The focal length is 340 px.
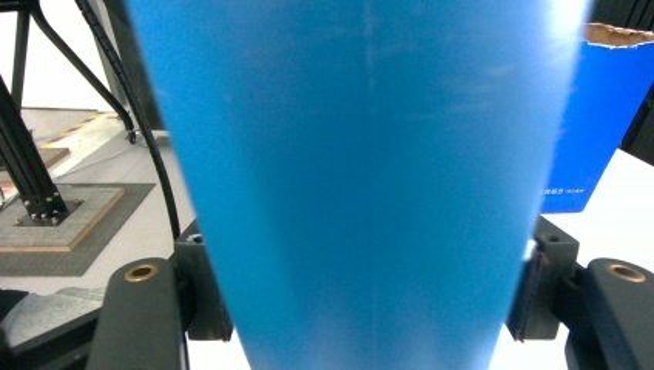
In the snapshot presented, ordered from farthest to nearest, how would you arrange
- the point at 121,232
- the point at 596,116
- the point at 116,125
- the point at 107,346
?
the point at 116,125 → the point at 121,232 → the point at 596,116 → the point at 107,346

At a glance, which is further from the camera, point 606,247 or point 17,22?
point 17,22

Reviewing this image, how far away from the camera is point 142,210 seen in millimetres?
1429

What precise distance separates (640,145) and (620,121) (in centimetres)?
164.5

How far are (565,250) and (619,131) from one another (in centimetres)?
30.0

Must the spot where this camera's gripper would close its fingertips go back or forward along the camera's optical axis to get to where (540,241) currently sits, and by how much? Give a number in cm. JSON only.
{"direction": "back", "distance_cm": 3.8}

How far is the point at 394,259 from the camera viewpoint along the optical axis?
0.050 m

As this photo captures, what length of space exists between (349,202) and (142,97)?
6.782 ft

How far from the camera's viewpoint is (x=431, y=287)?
0.054 m

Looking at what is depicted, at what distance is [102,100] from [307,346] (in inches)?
114.77

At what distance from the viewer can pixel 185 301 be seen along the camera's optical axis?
7.3cm

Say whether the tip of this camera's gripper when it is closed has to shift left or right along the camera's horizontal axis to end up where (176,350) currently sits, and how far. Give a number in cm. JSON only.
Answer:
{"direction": "left", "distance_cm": 3.1}

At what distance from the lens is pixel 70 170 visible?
1717 mm

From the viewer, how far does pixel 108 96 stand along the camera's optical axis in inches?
73.97

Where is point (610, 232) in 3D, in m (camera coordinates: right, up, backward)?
(0.262, -0.044, -0.308)

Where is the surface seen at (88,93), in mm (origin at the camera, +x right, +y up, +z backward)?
(-1707, 656, -2388)

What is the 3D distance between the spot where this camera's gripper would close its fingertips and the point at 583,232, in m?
0.303

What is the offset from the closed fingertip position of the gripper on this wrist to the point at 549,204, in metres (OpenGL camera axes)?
(0.209, -0.013, -0.212)

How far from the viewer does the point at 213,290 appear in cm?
7.7

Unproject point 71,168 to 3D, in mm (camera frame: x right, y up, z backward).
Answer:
(-1324, 82, -1728)

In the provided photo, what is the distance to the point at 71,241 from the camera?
1.221 metres

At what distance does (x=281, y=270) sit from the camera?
0.052m

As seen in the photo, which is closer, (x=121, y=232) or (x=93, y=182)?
(x=121, y=232)

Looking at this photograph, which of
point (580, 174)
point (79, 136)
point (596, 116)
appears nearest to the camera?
point (596, 116)

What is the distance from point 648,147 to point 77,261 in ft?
7.680

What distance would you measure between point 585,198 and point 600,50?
14.6cm

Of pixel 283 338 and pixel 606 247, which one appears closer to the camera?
pixel 283 338
